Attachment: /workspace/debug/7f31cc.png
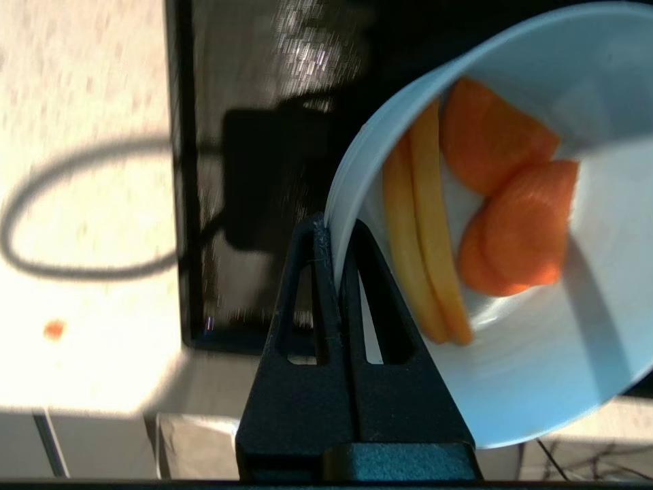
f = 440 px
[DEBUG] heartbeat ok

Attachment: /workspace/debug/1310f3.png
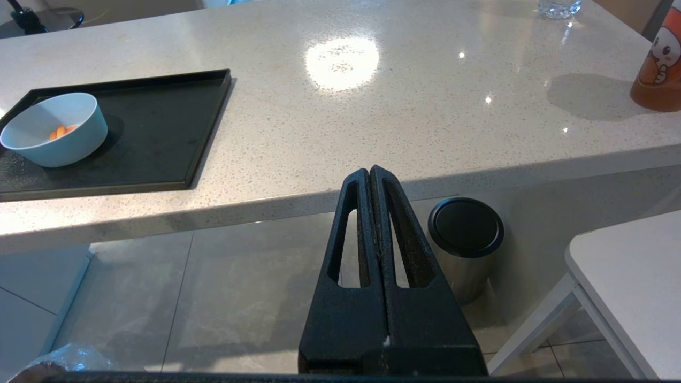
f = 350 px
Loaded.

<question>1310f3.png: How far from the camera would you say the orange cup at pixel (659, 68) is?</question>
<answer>Its depth is about 15.1 inches.</answer>
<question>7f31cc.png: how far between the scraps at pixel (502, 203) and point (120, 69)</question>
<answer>The distance is about 6.2 inches.</answer>
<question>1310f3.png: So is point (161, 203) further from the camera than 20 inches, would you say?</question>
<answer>no</answer>
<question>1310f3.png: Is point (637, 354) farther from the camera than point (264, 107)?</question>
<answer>no</answer>
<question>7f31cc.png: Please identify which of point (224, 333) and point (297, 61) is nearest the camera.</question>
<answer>Going with point (297, 61).</answer>
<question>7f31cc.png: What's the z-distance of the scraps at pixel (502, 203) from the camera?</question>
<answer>I'd estimate 6.5 inches.</answer>
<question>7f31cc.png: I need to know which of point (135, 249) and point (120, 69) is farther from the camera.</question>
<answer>Point (135, 249) sits farther back.</answer>
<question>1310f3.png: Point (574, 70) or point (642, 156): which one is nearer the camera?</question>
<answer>Point (642, 156) is nearer.</answer>
